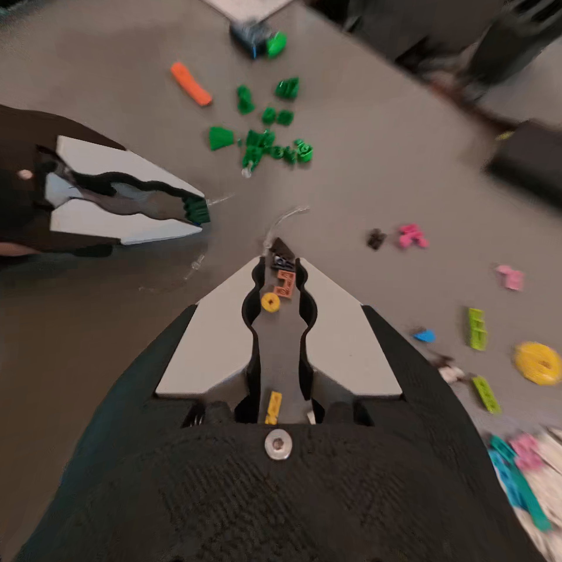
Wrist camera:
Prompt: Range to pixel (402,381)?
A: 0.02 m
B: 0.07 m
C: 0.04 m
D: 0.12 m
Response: B

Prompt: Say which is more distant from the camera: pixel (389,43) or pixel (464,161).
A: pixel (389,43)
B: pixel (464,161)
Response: A

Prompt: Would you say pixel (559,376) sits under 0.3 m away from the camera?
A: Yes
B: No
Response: A

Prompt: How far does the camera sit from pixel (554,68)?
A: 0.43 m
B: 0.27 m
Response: B

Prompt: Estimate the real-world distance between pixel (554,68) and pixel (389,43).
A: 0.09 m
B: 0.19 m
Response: B

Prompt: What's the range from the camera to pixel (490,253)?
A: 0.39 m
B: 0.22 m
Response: B

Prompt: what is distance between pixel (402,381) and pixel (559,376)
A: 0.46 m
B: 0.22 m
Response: B

